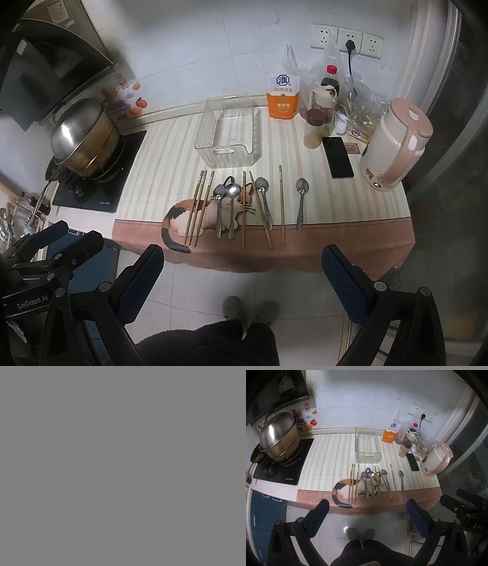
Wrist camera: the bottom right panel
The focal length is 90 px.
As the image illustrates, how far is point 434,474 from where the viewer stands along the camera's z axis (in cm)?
55.6

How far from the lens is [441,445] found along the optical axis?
426 mm

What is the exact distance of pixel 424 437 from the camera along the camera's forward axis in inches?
24.08

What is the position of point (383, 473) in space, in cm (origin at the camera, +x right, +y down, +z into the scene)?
(9.4, 0.9, 56.0)

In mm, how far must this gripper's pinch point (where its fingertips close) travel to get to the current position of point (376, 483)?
395

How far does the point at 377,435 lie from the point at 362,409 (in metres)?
0.27

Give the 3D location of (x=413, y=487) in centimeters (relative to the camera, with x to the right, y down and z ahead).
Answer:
(29.4, 10.0, 53.9)

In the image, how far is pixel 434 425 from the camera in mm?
601

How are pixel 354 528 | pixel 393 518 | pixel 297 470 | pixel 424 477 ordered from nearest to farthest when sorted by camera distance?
pixel 297 470 < pixel 424 477 < pixel 354 528 < pixel 393 518

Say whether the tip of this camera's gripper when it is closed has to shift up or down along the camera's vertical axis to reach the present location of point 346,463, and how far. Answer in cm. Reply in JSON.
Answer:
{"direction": "up", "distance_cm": 9.0}

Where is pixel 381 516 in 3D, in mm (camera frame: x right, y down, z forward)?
(198, 603, 1164)

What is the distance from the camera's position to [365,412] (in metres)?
0.57

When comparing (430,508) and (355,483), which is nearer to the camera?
(355,483)

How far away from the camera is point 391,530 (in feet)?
3.51

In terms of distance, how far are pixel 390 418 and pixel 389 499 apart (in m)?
0.58

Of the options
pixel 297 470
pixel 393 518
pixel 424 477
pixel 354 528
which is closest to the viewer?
pixel 297 470

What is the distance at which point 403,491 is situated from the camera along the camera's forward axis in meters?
0.52

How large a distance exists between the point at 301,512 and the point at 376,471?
4.069ft

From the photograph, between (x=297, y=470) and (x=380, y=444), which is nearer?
(x=297, y=470)

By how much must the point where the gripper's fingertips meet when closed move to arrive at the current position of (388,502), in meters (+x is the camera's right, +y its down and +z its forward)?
(0.114, 0.129, 0.343)

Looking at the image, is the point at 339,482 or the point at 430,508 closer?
the point at 339,482

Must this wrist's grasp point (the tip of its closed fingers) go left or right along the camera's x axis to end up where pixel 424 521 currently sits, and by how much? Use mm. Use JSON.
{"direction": "right", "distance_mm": 54}

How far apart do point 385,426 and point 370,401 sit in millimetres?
250

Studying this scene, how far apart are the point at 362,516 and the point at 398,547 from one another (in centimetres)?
72.1

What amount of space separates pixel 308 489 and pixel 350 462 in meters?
0.31

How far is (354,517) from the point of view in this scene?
3.631ft

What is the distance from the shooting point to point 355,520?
108.7 centimetres
